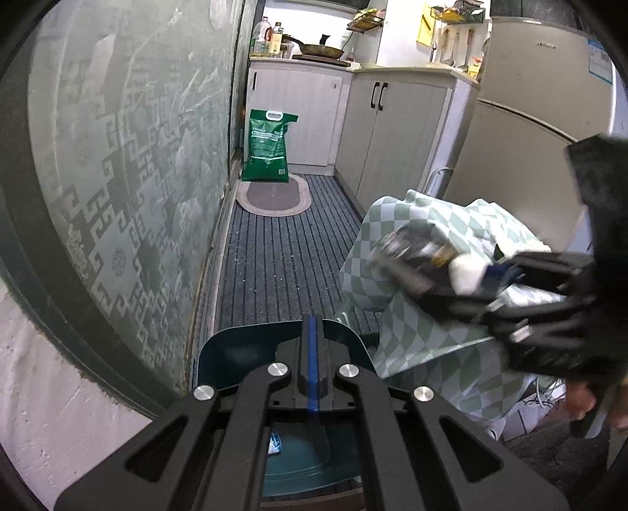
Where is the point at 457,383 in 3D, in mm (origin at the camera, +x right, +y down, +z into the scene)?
(148, 124, 188)

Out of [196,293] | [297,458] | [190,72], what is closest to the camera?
[190,72]

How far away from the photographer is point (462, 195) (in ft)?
1.88

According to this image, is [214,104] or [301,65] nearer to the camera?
[214,104]

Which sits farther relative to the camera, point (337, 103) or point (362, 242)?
point (337, 103)

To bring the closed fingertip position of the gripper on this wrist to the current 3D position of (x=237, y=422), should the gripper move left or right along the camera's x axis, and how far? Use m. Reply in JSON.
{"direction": "left", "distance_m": 0.020}

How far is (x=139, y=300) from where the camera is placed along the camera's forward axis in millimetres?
225

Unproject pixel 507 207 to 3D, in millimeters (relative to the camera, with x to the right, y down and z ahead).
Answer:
(459, -123, 418)

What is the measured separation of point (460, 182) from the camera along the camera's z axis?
1.874 feet

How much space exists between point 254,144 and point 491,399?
138.2cm

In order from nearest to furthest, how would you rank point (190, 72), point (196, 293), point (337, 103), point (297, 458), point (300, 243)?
point (190, 72)
point (297, 458)
point (196, 293)
point (300, 243)
point (337, 103)

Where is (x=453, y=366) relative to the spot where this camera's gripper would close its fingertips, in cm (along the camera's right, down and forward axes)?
(14.7, 7.4, 7.0)

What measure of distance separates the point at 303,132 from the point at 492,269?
1398mm

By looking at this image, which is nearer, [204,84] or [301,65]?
[204,84]

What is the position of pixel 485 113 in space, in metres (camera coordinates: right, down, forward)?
(0.453, -0.382, 0.415)

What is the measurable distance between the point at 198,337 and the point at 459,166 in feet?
2.62

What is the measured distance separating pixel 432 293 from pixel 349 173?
122.7 cm

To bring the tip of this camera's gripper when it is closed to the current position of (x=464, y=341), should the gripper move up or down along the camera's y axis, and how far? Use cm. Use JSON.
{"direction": "down", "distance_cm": 4.5}

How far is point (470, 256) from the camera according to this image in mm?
205

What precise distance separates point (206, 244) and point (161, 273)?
32.5cm

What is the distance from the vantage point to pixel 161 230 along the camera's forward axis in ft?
0.98

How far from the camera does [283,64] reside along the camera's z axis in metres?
0.99

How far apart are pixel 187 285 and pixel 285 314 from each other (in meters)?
0.31

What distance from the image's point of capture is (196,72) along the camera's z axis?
1.029ft

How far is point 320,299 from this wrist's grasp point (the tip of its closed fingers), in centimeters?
61.2

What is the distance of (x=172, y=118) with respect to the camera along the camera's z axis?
0.896 ft

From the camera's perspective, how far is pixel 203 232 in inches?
22.41
